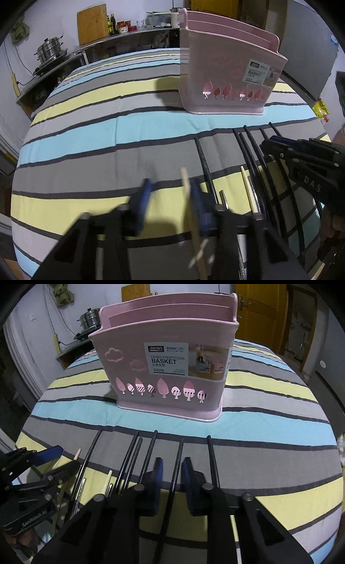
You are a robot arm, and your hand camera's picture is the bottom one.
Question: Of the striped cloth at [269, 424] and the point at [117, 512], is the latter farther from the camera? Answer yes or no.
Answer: no

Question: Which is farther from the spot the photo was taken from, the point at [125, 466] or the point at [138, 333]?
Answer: the point at [125, 466]

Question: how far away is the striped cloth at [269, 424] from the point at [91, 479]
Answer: 22.1 centimetres

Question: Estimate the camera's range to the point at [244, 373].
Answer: 19.7 centimetres

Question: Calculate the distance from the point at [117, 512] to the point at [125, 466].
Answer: 7.6 centimetres

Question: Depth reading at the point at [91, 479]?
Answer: 11.9 centimetres

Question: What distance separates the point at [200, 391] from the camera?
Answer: 12.4 centimetres

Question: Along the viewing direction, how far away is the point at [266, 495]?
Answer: 9.2 centimetres

